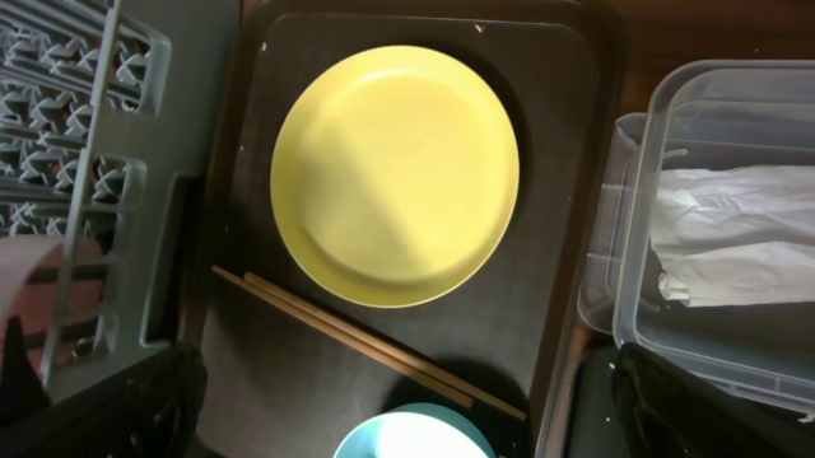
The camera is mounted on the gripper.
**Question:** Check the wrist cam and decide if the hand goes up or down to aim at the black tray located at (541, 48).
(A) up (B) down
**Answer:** A

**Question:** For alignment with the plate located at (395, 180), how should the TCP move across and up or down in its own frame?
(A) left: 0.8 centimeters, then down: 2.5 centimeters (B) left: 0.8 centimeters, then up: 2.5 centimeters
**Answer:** A

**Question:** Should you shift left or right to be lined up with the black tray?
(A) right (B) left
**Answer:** A

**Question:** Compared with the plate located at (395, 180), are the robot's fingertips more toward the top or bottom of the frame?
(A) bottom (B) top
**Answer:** A

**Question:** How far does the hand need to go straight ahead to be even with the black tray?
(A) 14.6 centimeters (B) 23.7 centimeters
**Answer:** B

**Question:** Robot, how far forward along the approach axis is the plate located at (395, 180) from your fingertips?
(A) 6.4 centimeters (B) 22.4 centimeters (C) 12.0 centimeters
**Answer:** B

